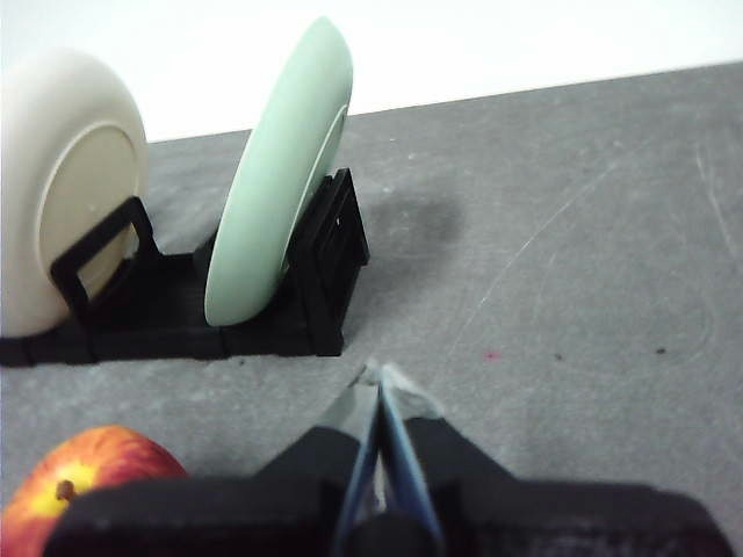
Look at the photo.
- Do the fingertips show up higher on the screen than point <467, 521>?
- yes
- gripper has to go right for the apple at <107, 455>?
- no
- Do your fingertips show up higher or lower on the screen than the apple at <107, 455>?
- higher
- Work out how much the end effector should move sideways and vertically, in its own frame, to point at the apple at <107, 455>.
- left 10.8 cm and down 6.9 cm
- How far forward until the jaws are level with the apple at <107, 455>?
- 5.3 cm
